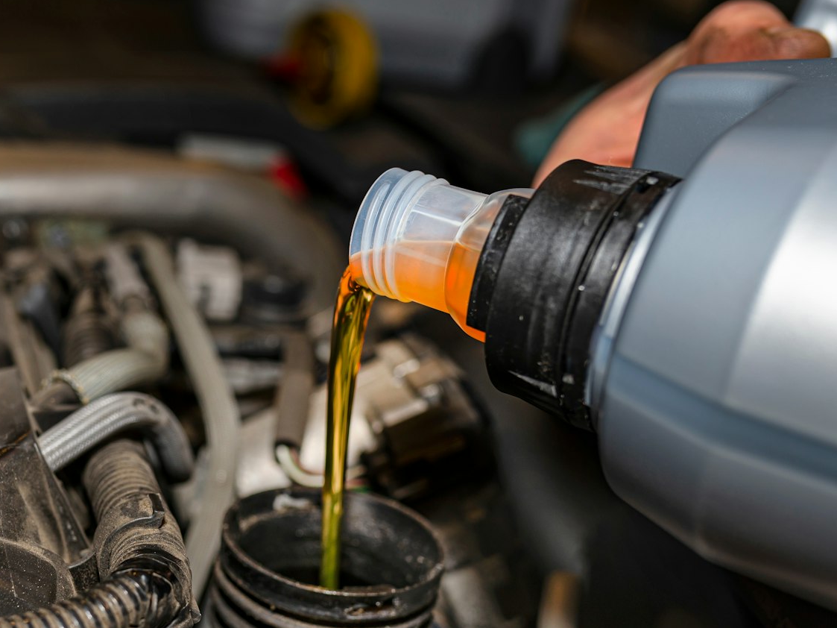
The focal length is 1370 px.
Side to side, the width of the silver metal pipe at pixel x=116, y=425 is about 1.2cm.
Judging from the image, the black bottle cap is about 5.4cm long.
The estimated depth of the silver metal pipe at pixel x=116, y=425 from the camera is 38.6cm.
